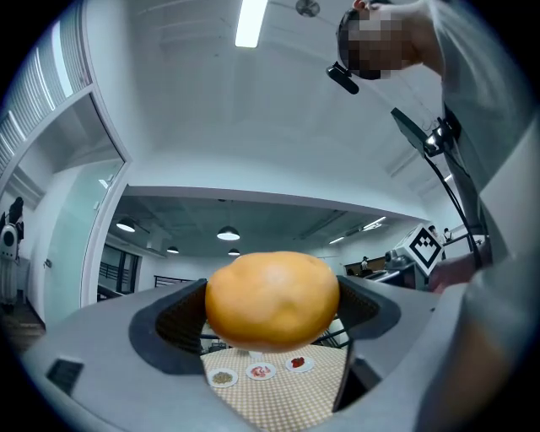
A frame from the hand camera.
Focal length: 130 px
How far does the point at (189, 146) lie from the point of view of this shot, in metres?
1.474 metres
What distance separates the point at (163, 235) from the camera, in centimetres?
382.6 centimetres
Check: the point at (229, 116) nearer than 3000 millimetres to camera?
yes
